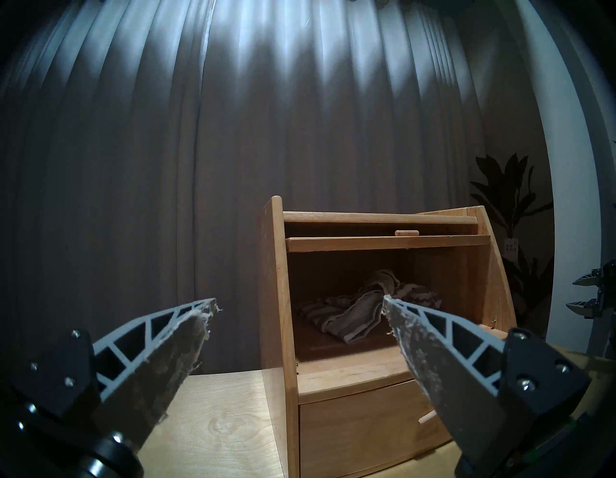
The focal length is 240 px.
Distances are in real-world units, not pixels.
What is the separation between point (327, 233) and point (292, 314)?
0.708 ft

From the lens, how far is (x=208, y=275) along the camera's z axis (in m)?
1.006

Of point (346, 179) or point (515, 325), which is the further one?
point (346, 179)

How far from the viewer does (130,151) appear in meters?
0.956

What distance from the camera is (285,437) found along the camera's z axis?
240 millimetres

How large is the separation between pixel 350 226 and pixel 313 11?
5.343 feet

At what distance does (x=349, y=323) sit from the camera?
1.269 feet

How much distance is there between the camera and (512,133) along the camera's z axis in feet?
4.301

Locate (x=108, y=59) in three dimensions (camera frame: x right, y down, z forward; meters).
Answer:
(-1.032, -0.936, 0.927)

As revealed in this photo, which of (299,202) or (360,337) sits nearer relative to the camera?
(360,337)

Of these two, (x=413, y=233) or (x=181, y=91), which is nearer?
(x=413, y=233)

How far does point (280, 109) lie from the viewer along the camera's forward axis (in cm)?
117.1

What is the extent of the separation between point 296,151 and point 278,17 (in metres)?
0.854

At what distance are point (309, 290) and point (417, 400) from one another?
357 mm

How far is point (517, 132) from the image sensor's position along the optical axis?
1269 mm

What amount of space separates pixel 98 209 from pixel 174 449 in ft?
3.414

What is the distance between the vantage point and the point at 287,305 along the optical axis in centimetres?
26.3

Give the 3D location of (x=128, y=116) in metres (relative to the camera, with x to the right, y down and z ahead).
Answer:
(-0.826, -0.570, 0.954)

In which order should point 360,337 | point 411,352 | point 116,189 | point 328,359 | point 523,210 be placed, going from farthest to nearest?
point 523,210, point 116,189, point 360,337, point 328,359, point 411,352

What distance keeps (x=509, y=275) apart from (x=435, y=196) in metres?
0.597

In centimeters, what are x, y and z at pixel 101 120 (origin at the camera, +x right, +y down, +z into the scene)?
(-97.0, -55.9, 92.5)

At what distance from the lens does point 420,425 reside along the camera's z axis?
0.922 ft

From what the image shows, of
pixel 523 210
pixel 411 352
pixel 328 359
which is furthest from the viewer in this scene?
pixel 523 210
